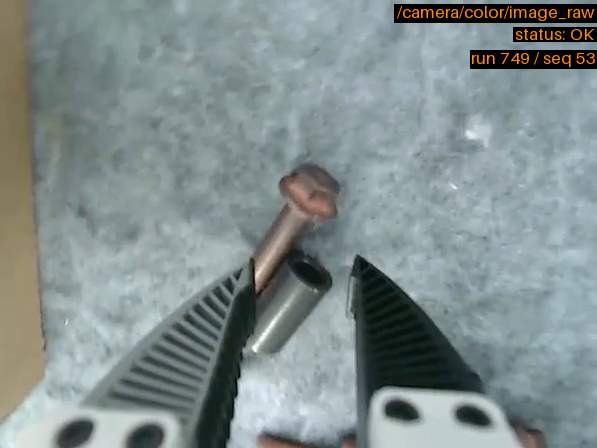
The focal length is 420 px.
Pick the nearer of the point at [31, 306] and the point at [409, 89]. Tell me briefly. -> Going with the point at [409, 89].
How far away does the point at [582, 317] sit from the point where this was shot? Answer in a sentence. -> It's 14.0cm away.
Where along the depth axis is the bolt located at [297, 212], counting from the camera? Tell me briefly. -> Close to 12.9cm.
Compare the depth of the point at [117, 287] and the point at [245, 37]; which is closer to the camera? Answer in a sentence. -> It looks like the point at [245, 37] is nearer.
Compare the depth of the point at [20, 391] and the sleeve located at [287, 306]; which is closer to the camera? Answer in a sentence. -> The sleeve located at [287, 306] is closest.
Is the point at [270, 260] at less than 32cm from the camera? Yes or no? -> Yes.
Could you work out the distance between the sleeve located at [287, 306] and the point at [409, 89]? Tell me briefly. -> Around 7.5cm.
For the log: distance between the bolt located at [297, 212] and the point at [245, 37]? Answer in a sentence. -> The distance is about 5.2cm.
